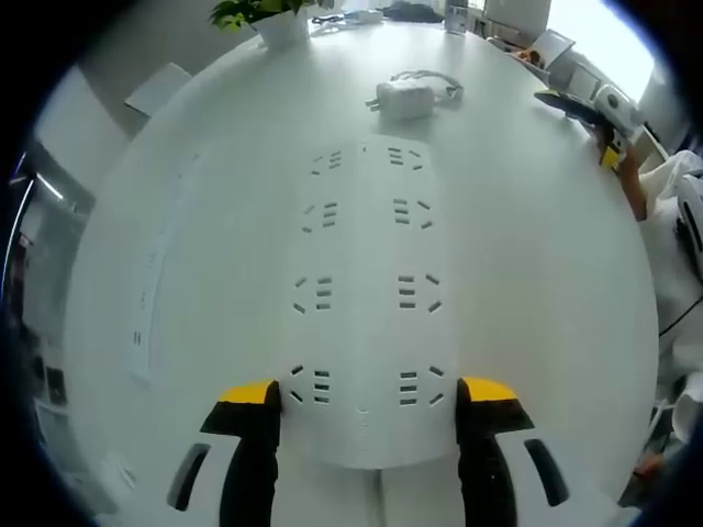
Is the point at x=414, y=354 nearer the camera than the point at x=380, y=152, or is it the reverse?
the point at x=414, y=354
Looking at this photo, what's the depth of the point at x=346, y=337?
93 millimetres
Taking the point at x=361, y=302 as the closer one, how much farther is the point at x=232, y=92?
173 millimetres
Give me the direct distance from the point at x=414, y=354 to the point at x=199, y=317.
157 millimetres
